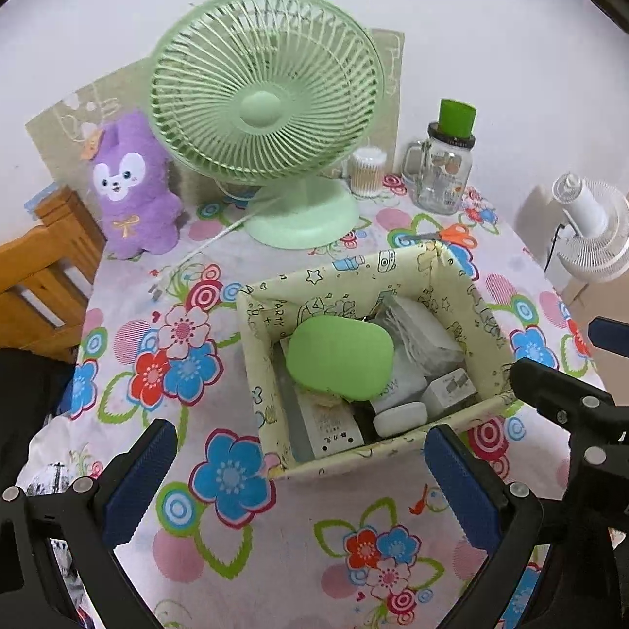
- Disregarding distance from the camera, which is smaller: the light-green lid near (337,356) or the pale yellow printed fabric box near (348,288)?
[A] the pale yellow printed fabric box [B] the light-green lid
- B
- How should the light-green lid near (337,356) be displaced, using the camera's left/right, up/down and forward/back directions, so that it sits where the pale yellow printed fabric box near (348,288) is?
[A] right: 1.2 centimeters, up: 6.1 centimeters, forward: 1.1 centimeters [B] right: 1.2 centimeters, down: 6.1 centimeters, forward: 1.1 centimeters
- A
